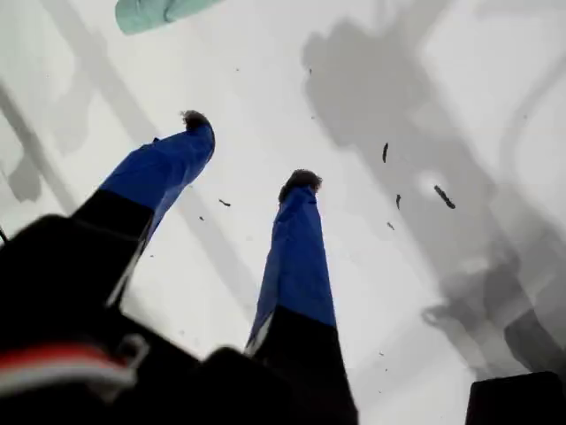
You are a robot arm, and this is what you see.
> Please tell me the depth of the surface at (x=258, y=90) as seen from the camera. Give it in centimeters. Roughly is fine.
The surface at (x=258, y=90) sits about 27 cm away.
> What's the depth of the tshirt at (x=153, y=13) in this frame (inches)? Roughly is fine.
The depth is 11 in.
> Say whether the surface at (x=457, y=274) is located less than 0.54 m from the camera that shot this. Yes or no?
yes
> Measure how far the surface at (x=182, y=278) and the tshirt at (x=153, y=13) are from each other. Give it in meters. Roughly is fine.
Approximately 0.21 m.
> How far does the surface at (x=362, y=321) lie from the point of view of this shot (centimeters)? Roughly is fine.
Roughly 30 cm from the viewpoint.
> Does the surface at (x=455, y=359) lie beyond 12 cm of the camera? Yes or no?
yes
